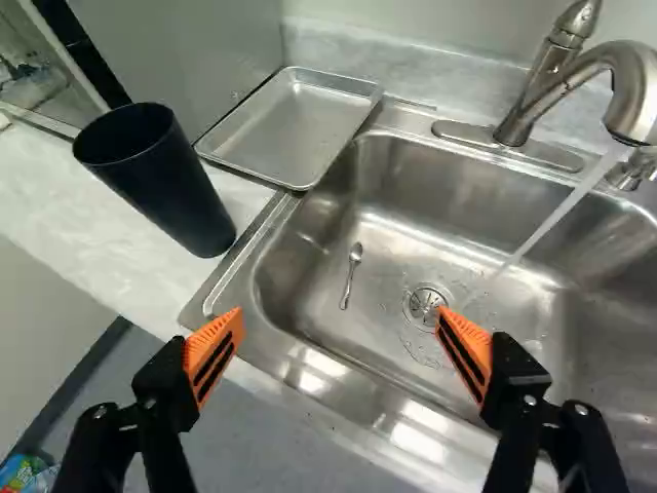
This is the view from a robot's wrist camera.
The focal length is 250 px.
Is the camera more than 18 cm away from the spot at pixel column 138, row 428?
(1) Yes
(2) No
(2) No

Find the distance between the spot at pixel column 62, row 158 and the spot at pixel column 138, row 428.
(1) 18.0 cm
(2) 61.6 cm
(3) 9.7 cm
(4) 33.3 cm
(2) 61.6 cm

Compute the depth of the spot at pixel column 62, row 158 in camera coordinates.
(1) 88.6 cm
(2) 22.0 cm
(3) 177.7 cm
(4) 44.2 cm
(4) 44.2 cm

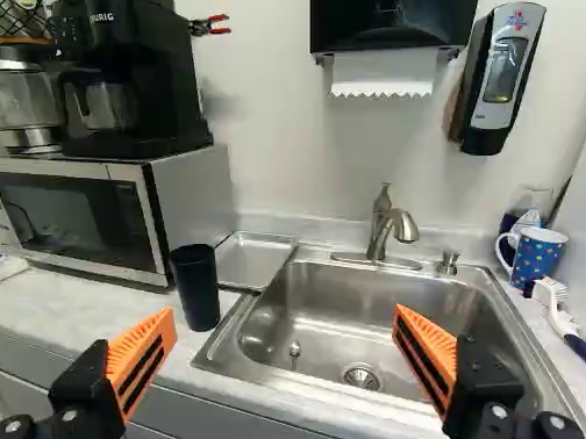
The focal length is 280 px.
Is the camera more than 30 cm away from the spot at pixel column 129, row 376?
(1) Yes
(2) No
(2) No

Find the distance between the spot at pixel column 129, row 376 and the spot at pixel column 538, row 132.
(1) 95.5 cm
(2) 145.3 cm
(1) 95.5 cm

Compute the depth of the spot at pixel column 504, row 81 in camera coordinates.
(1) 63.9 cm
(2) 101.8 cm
(1) 63.9 cm

